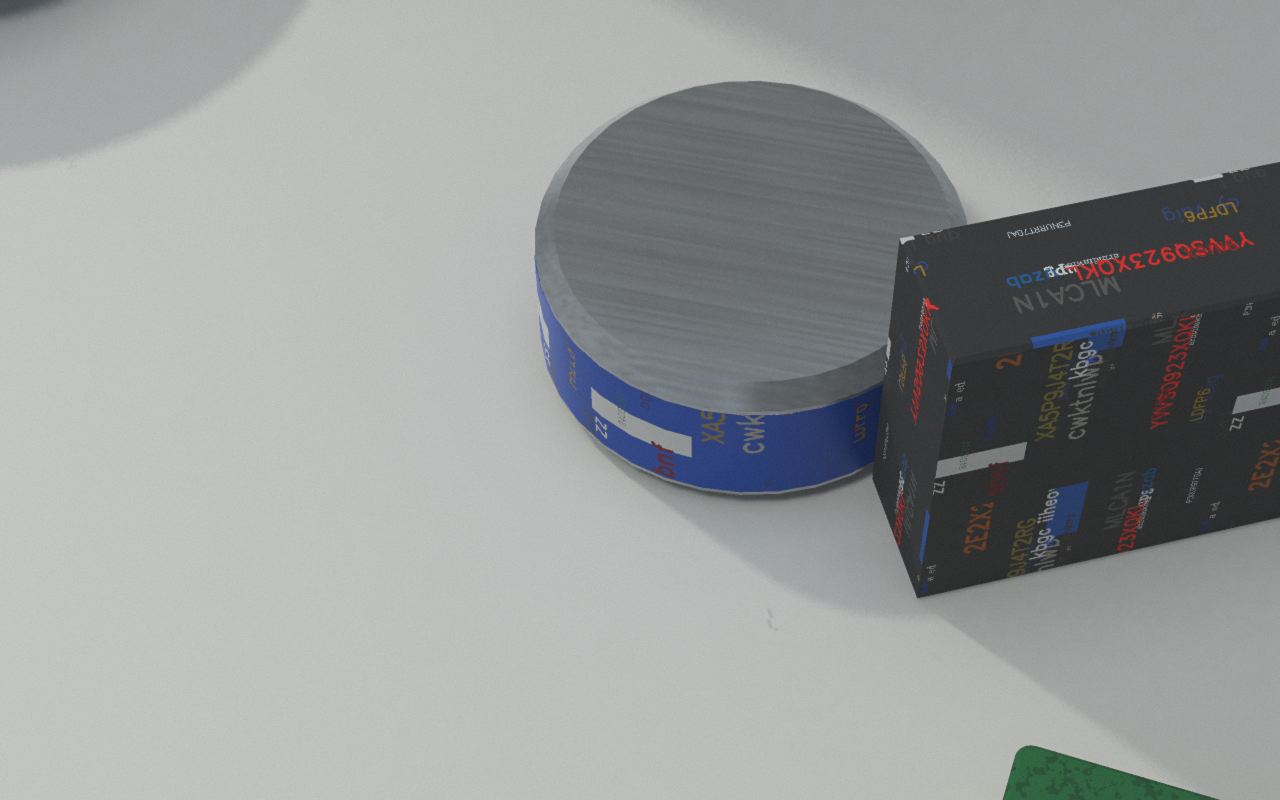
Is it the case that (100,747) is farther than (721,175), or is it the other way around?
(721,175)

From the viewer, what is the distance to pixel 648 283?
449 mm

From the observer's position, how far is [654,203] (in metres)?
0.46

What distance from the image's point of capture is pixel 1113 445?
421 mm

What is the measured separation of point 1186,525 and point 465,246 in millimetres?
161

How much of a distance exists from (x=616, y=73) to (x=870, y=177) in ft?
0.29

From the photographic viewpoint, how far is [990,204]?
50.7 centimetres

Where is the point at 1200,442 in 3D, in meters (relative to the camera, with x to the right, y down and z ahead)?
(0.101, 0.008, 0.427)

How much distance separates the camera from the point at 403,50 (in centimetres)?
53.7

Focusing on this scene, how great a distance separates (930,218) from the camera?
0.46 meters

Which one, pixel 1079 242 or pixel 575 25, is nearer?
pixel 1079 242

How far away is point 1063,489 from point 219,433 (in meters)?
0.17

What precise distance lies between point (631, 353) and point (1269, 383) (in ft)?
0.38

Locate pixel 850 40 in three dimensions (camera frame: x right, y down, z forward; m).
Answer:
(0.048, -0.082, 0.537)

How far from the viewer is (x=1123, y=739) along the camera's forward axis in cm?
42.9

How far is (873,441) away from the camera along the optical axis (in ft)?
1.49

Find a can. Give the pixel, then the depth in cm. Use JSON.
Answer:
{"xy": [732, 281], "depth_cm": 44.9}

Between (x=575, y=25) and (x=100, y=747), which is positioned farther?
(x=575, y=25)
